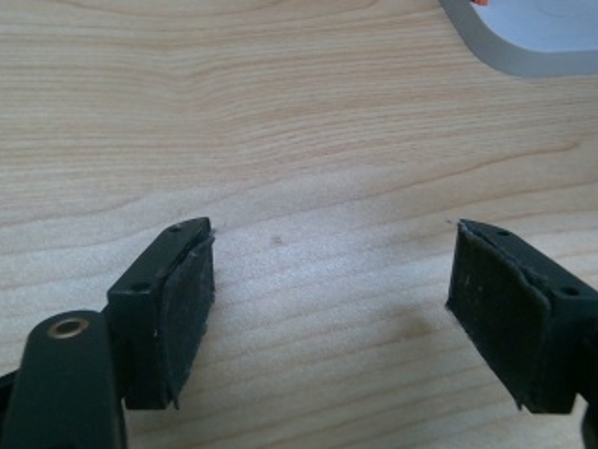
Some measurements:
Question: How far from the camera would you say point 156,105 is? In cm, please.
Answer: About 14 cm.

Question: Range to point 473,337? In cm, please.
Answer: Maybe 10 cm.

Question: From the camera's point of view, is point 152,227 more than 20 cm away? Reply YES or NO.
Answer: NO

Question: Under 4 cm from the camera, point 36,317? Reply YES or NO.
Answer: NO

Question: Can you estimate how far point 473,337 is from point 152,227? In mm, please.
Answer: About 89 mm apart.

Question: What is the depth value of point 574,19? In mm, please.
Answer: The camera is 178 mm from point 574,19.

